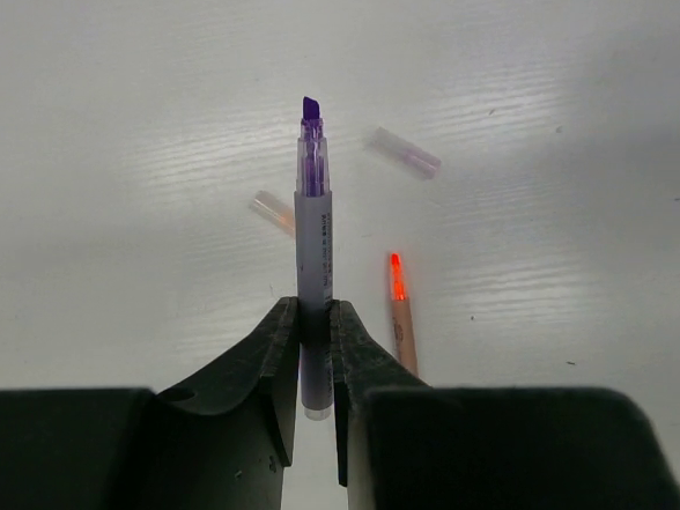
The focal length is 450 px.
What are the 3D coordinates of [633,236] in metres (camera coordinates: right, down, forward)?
(0.162, -0.010, 0.251)

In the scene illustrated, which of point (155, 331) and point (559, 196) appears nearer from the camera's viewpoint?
point (559, 196)

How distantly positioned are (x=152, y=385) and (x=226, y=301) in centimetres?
7.5

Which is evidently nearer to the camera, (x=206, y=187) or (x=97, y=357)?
(x=206, y=187)

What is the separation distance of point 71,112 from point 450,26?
0.214 metres

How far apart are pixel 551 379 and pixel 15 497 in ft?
0.937

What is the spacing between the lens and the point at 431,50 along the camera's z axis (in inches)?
9.41

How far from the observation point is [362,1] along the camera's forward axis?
236 mm

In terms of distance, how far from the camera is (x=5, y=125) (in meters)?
0.256

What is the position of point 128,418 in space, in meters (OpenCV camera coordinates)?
(-0.016, 0.012, 0.034)

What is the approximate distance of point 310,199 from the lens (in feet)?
0.436

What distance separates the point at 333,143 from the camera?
0.818ft

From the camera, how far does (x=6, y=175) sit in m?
0.261

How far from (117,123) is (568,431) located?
0.907ft

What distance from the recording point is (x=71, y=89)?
250 millimetres

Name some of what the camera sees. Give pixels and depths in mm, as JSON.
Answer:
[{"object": "bench", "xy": [100, 149], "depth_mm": 256}]

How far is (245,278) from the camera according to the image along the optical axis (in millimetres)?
265
